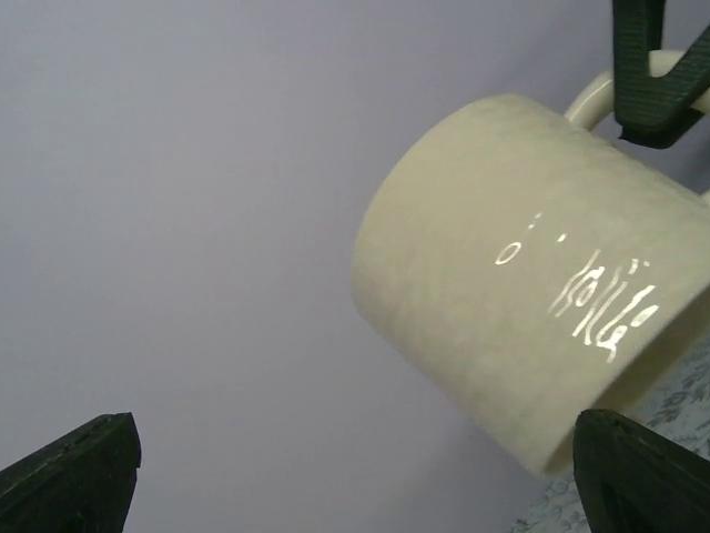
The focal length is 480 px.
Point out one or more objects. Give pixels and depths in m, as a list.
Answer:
- mug (548, 279): 0.127 m

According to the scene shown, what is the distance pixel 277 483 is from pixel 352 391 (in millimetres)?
115

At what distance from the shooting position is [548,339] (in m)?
0.126

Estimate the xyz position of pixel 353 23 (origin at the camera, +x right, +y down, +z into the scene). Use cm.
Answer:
(-0.2, -23.5, 46.2)

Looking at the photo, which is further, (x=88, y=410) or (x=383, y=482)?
(x=383, y=482)

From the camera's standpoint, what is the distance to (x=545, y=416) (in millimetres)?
128

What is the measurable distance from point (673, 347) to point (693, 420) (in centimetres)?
34.9

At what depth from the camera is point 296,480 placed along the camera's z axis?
468 millimetres

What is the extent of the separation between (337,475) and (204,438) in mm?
135

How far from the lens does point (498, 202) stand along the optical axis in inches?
5.39

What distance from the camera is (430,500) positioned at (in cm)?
48.6

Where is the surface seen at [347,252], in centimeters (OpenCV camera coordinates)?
(-0.7, -1.4, 46.9)

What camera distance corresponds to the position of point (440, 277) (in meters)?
0.142

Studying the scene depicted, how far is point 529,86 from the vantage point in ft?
1.603

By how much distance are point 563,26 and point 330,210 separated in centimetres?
30.6

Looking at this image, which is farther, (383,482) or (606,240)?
(383,482)

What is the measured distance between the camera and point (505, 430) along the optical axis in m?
0.140
